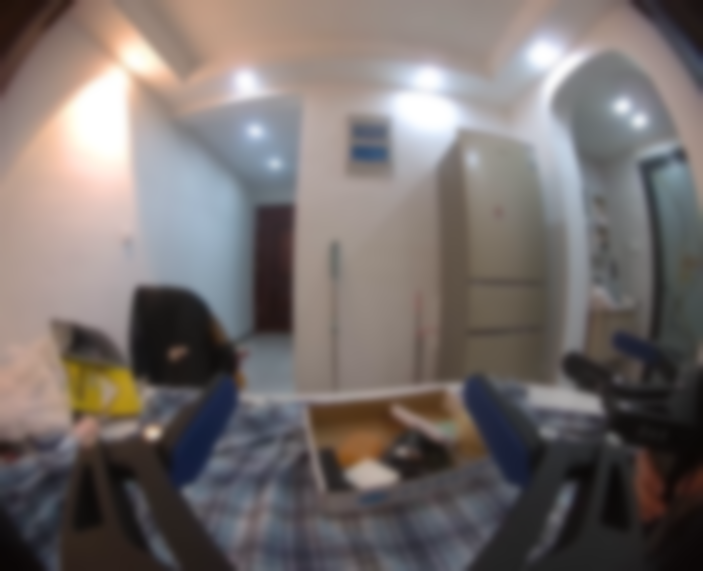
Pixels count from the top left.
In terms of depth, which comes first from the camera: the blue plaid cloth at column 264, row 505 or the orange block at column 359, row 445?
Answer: The blue plaid cloth
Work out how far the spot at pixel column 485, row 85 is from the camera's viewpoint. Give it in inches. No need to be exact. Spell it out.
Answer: Fifty-five inches
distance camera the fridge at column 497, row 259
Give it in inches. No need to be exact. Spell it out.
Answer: Forty-seven inches
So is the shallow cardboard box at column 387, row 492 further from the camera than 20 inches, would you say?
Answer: Nope
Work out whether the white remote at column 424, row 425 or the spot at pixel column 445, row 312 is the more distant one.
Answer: The spot at pixel column 445, row 312
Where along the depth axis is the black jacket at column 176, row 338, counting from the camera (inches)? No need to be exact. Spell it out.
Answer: Forty-seven inches
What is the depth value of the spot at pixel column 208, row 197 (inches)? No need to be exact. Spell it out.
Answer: One hundred three inches
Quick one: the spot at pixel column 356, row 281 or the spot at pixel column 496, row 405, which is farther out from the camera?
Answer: The spot at pixel column 356, row 281
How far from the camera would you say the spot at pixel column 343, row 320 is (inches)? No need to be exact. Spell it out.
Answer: Sixty-seven inches
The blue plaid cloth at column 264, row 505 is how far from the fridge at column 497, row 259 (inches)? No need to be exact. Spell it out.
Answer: Fifty-three inches
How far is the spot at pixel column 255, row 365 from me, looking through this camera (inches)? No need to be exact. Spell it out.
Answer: One hundred twelve inches
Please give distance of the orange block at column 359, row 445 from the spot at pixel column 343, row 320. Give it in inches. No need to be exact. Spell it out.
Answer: Fifty-five inches
